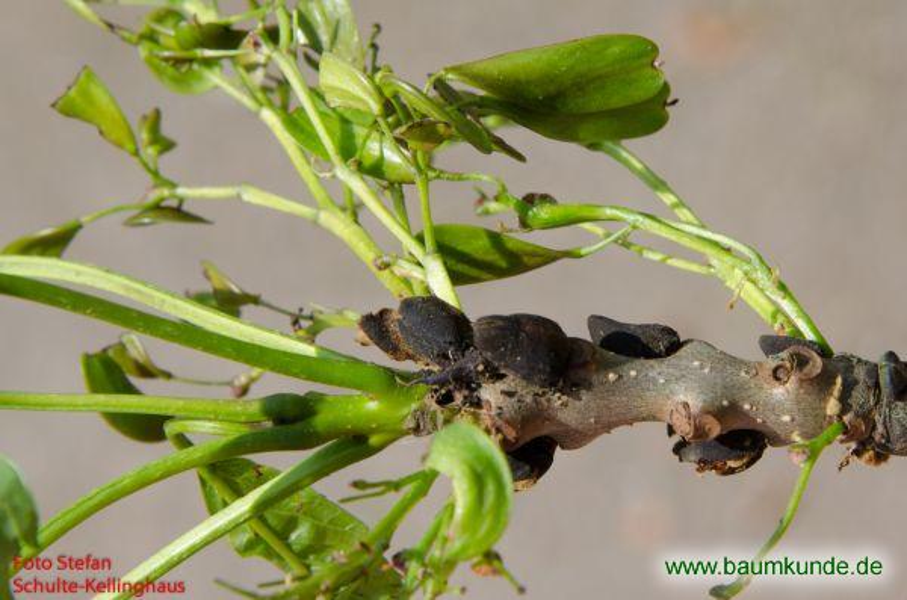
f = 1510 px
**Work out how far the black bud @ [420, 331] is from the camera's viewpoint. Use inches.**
4.8 inches from the camera.

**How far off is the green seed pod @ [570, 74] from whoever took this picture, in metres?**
Its depth is about 0.133 metres.

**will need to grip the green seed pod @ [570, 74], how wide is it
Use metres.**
That'd be about 0.006 metres.

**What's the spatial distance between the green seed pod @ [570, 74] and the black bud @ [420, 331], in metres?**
Approximately 0.028 metres.

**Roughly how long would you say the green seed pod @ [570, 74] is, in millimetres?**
It's about 19 millimetres long.

